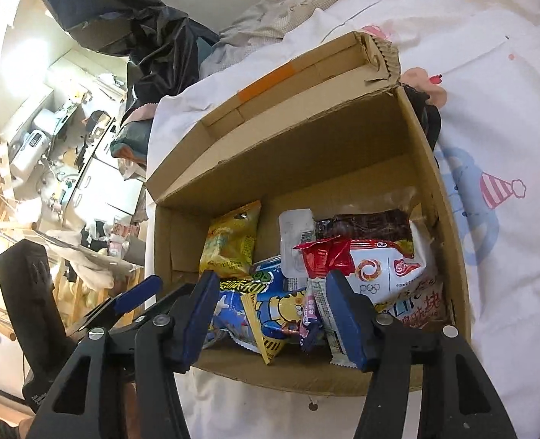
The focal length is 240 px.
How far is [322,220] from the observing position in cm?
22.7

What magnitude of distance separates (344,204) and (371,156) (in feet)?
0.182

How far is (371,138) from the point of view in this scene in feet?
0.576

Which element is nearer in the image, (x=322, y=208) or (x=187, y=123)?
(x=322, y=208)

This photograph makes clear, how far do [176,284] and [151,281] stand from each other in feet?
0.162

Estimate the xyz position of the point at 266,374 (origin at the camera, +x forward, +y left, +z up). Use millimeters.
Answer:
(155, 3, -121)

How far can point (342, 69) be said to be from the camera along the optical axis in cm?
25.4

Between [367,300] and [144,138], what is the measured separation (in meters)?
0.612

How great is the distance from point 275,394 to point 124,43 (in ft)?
4.170

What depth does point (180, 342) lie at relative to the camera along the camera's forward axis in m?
0.069

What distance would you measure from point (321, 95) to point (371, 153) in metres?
0.070

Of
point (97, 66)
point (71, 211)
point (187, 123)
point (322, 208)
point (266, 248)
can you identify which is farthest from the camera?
point (97, 66)

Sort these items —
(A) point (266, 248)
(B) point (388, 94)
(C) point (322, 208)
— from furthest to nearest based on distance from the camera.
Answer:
(A) point (266, 248)
(C) point (322, 208)
(B) point (388, 94)

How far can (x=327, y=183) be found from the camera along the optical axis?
0.246 m

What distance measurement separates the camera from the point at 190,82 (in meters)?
0.623

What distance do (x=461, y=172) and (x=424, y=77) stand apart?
15.4cm

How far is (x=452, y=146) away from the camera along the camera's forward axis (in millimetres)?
183

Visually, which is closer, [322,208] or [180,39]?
[322,208]

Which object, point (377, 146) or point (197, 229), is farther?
point (197, 229)

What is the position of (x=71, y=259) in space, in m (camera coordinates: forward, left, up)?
(1.057, 1.224, -0.256)

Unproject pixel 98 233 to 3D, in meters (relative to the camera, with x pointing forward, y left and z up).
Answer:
(1.897, 1.716, -0.147)

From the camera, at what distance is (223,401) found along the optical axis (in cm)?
24.1

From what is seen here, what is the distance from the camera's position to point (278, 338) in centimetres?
17.3
